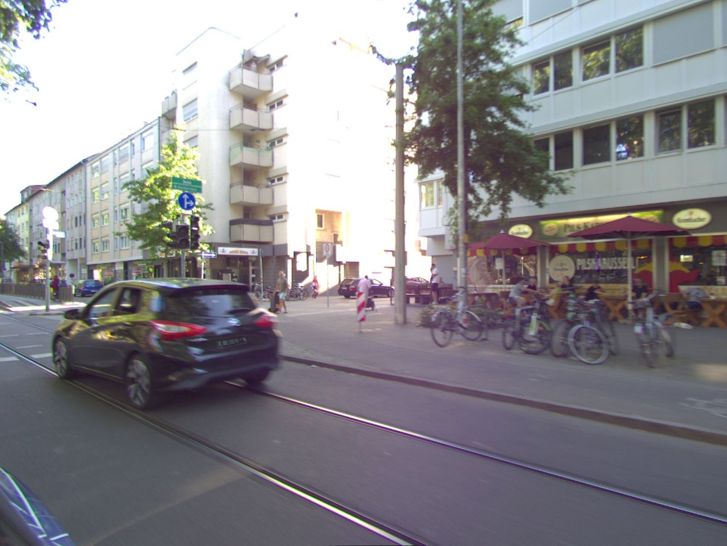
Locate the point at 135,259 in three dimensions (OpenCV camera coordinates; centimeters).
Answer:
(-2129, -127, 4331)

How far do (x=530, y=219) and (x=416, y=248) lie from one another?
1021 inches

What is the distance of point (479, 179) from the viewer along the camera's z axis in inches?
535

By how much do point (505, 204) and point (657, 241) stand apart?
5.01 metres

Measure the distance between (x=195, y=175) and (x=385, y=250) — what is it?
53.4ft

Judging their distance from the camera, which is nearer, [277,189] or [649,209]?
[649,209]

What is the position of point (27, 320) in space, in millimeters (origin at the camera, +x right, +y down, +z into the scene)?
(-13075, 1782, 18201)

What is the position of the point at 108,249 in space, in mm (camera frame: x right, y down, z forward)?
(-27393, -2467, 49916)

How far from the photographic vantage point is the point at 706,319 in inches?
511

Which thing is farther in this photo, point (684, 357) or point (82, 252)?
point (82, 252)

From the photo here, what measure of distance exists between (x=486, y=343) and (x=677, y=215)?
8.58m

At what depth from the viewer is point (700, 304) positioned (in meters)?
12.7

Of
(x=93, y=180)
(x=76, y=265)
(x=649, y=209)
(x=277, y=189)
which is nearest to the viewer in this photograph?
(x=649, y=209)

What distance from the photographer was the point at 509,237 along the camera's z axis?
15.5m

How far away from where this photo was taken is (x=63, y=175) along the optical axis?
6136 cm

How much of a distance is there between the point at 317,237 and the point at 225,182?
7839 millimetres

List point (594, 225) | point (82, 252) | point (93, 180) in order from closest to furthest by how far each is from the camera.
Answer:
point (594, 225) → point (93, 180) → point (82, 252)

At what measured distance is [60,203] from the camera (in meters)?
64.3

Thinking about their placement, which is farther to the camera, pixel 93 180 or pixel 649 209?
pixel 93 180

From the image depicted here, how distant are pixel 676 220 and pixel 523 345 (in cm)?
872

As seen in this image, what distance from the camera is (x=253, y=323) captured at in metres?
4.99

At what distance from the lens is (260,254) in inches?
1305

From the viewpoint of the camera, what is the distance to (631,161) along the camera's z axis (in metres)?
13.5
